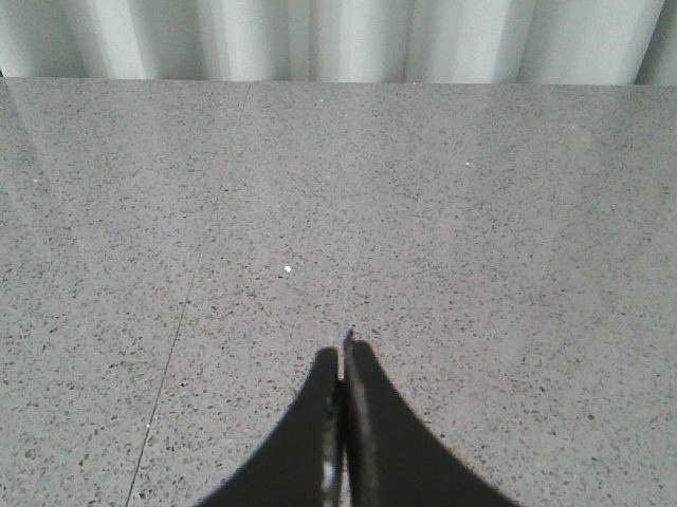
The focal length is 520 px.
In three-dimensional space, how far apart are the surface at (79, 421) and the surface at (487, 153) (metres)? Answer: 0.390m.
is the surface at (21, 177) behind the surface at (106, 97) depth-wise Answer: No.
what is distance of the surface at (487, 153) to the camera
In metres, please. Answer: 0.488m.
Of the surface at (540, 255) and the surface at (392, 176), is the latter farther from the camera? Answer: Yes.
